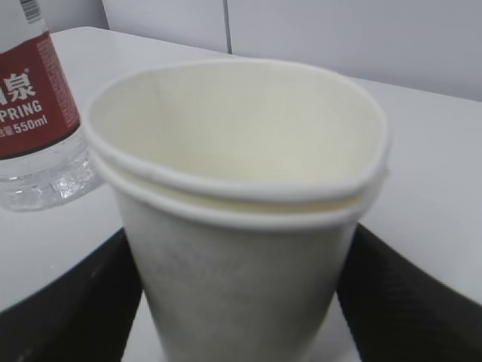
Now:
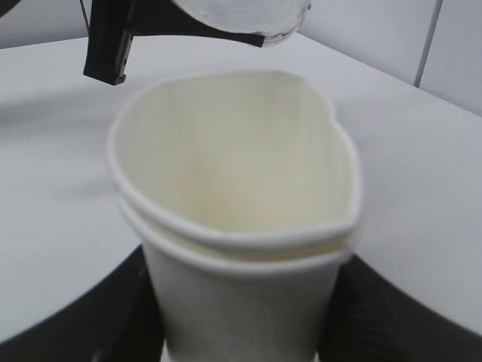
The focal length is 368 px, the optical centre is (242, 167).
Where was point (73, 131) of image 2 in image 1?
out of view
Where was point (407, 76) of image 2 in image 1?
[221, 48]
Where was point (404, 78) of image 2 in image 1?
[219, 50]
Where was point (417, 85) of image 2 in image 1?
[231, 53]
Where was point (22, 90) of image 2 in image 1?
out of view
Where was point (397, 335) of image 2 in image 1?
on the gripper
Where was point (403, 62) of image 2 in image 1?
[214, 36]
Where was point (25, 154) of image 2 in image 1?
out of view
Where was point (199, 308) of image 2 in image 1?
moved
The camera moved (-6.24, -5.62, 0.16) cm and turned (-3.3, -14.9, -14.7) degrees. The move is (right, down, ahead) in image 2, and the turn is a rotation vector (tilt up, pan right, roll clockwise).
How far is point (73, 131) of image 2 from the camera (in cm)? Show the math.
In image 1: out of view, so can't triangulate
Estimated depth ~ 37.9 cm
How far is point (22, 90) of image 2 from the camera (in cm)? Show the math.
In image 1: out of view, so can't triangulate
Estimated depth ~ 47.9 cm
